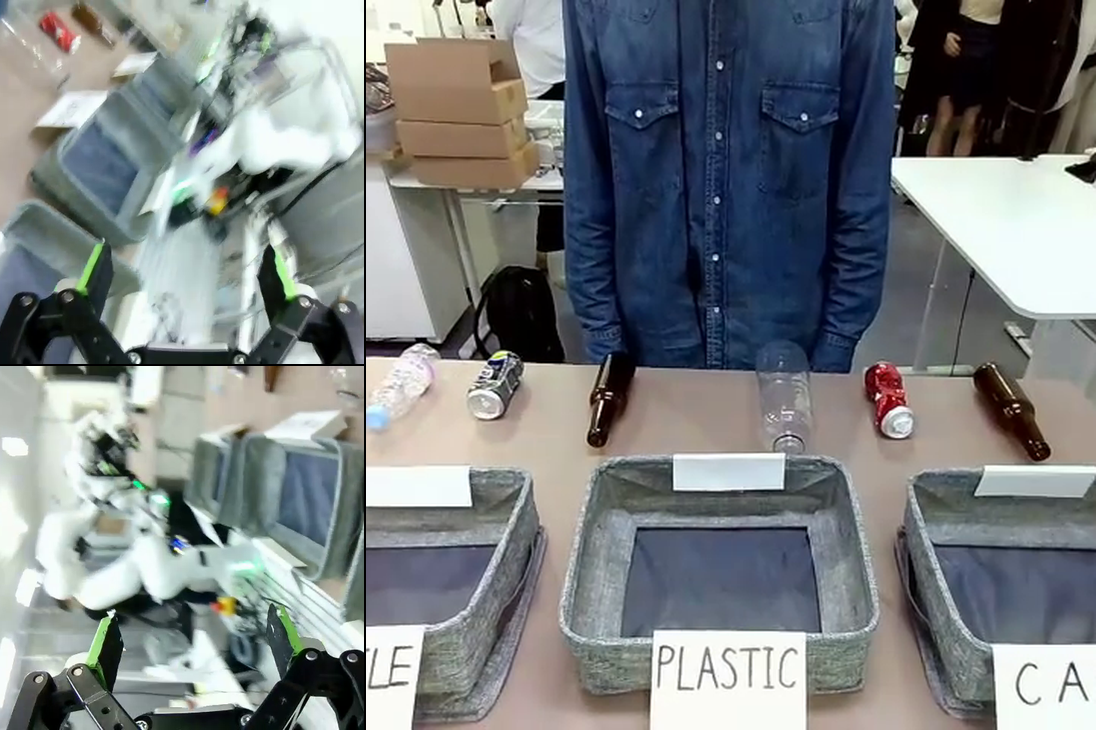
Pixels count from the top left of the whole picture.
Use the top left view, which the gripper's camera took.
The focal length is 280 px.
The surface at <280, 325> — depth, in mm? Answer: 82mm
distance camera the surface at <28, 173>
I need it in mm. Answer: 490mm
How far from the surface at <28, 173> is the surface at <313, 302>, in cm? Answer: 53.8cm
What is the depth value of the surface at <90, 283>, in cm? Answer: 10.7cm
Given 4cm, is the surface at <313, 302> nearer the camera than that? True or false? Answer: false
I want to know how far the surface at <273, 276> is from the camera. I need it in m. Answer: 0.121m
